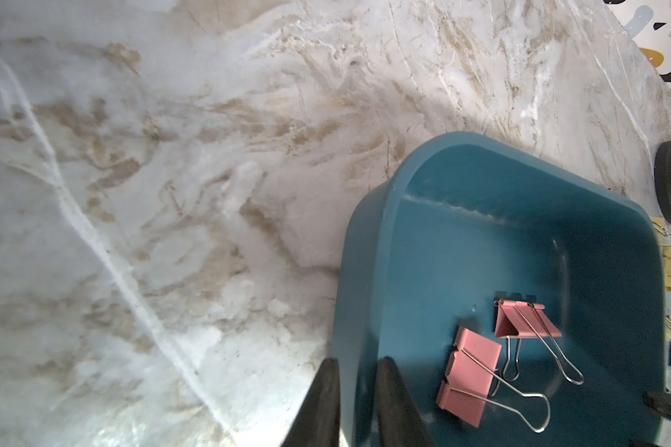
Would the storage box at (475, 242) remain out ahead of the end effector after it moves 5cm forward?
=> Yes
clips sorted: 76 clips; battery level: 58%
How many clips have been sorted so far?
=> 76 clips
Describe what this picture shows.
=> A teal plastic bin holding two pink binder clips sits on a marble-patterned surface, with dark gripper tips at the bottom edge of the view.
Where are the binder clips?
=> They are inside the teal bin.
On which side, left or right, of the fingers is the storage box at (475, 242)?
=> Right
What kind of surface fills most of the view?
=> It is a pale surface with a marble-like pattern of white and brown veins.
